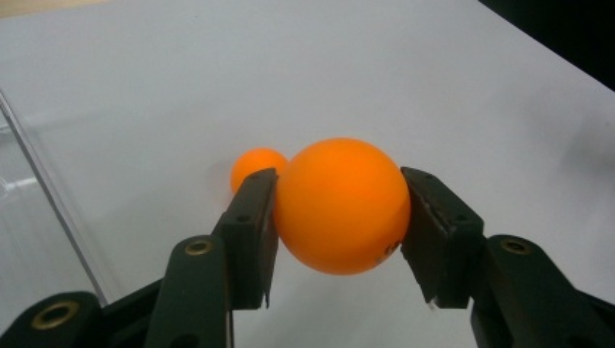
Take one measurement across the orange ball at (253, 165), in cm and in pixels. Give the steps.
Physical span ≈ 3.2 cm
Endpoints: (231, 175), (281, 154)
Apparent span = √((281 - 231)² + (175 - 154)²) = 54 px
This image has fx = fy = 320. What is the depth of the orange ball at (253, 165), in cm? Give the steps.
Distance = focal length × physical span / apparent span = 320 × 3.2 / 54 = 19.0 cm
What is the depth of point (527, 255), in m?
0.064
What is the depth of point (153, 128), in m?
0.224
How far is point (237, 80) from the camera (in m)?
0.269
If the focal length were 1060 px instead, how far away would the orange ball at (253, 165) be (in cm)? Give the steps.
Distance = focal length × physical span / apparent span = 1060 × 3.2 / 54 = 62.8 cm
